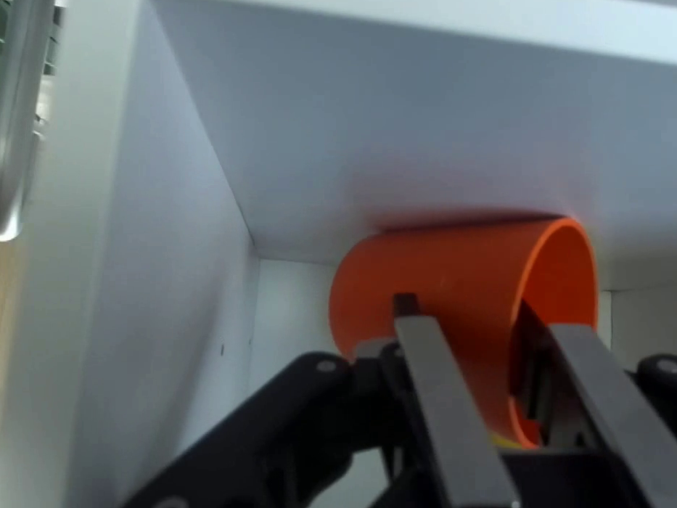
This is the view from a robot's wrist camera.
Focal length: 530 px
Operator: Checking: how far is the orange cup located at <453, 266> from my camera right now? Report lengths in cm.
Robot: 16.2 cm
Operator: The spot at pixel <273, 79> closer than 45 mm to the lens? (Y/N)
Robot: N
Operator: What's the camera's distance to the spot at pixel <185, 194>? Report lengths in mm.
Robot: 111 mm
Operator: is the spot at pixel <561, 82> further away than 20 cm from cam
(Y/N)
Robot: N
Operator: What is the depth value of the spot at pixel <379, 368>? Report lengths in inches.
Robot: 4.8 in
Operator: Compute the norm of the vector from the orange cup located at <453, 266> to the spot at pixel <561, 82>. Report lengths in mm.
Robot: 80 mm
